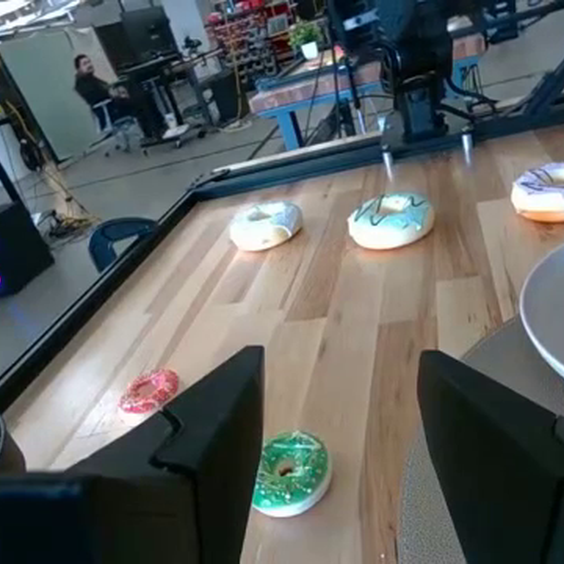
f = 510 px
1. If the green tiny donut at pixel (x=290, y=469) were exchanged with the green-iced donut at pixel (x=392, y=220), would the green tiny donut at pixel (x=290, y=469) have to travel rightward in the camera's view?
yes
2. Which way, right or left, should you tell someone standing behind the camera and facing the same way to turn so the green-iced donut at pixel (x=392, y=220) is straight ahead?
right
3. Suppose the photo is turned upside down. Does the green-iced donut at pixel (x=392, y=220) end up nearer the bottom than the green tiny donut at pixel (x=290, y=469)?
yes
